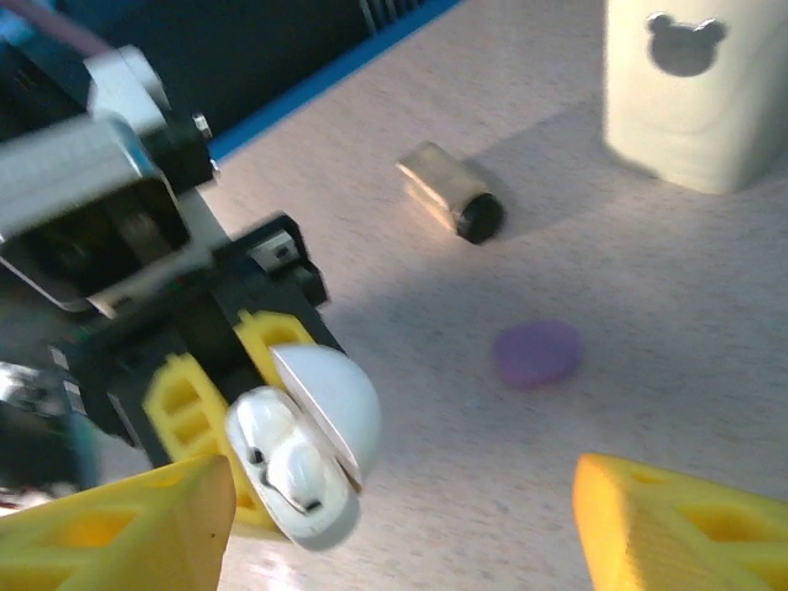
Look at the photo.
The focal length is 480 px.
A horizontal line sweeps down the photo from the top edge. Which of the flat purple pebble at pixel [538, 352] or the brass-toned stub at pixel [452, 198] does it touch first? the brass-toned stub
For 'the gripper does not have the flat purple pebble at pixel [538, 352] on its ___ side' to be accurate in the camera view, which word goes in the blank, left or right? left
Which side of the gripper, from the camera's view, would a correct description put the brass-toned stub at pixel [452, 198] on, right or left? right
